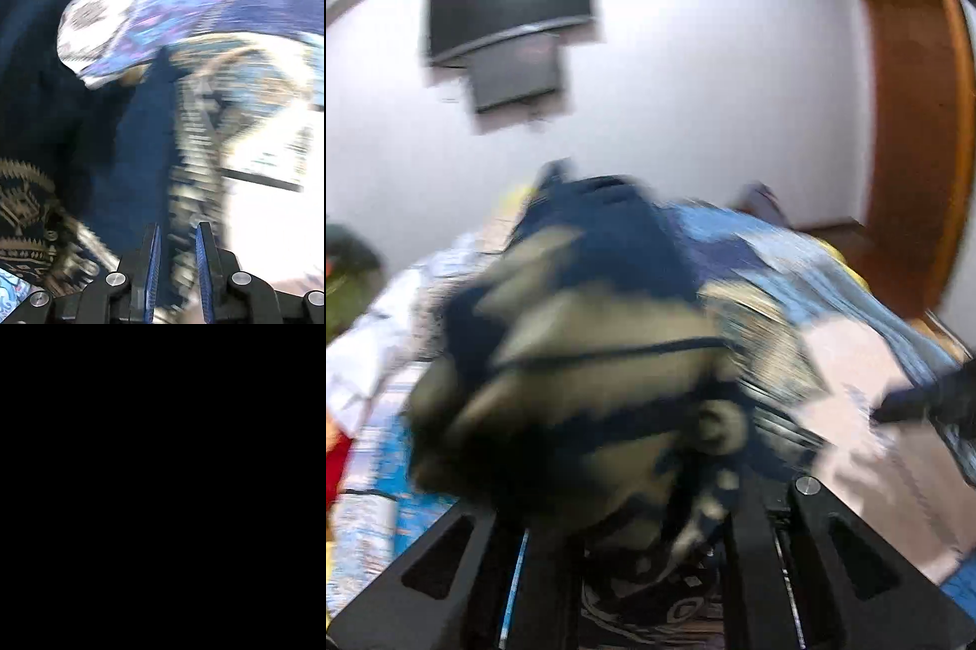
(1) The surface at (288, 85) — depth? Report lengths in cm. No need to be exact.
Solution: roughly 22 cm
(2) Compute the depth of the surface at (106, 306) in camera coordinates. Report lengths in cm. No need to be exact.
Solution: roughly 6 cm
(3) How much farther than the surface at (279, 147) is the surface at (104, 65) from the camera? Report lengths in cm. No need to be exact.
Solution: roughly 18 cm
(4) Need depth of the surface at (323, 153) from the camera. Report lengths in cm. No need to be exact.
Solution: roughly 19 cm
(5) I want to know how far the surface at (229, 157) is from the camera. Report lengths in cm. No need to be exact.
Solution: roughly 22 cm
(6) What's the distance from my viewpoint to the surface at (254, 184)? Report lengths in cm. No need to be exact.
Solution: roughly 21 cm
(7) Straight-line distance, the surface at (229, 157) to the surface at (288, 85)? Report lengths in cm. No need to be exact.
Solution: roughly 10 cm
